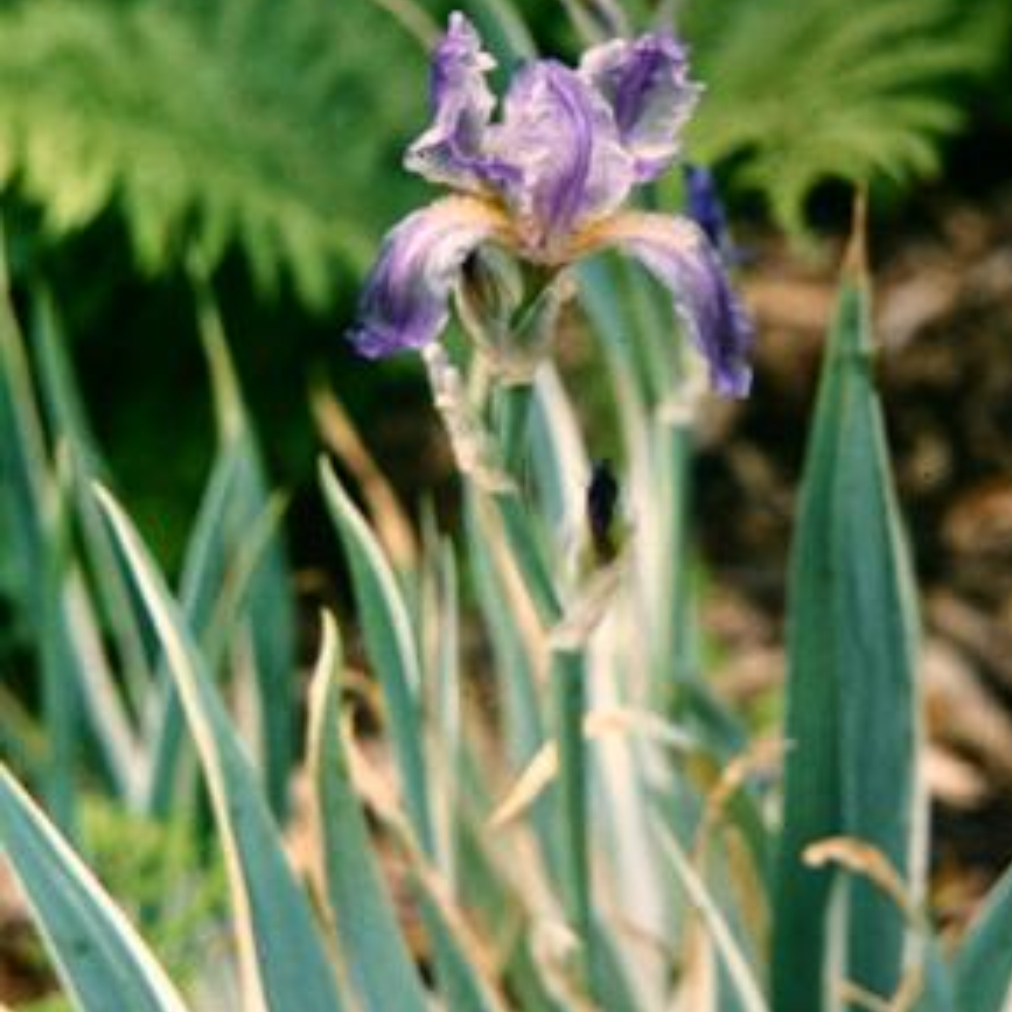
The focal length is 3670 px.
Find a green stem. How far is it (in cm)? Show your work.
Position in the image: (558, 667)
Opposite edges: (509, 386), (593, 982)
Size in the image = √((593 − 509)² + (982 − 386)²) = 602 px
Real size ≈ 16.7 cm
Distance = focal length × real size ÷ size in the image = 3670 × 16.7 ÷ 602 = 101.8 cm
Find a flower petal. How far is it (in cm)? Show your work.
Position in the image: (688, 288)
Opposite edges: (632, 215), (751, 383)
Size in the image = √((751 − 632)² + (383 − 215)²) = 206 px
Real size ≈ 5.3 cm
Distance = focal length × real size ÷ size in the image = 3670 × 5.3 ÷ 206 = 94.4 cm
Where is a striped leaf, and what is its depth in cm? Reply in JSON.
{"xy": [849, 705], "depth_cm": 109.5}
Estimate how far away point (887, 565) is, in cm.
109.0
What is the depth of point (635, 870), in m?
1.21
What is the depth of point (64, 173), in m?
1.46
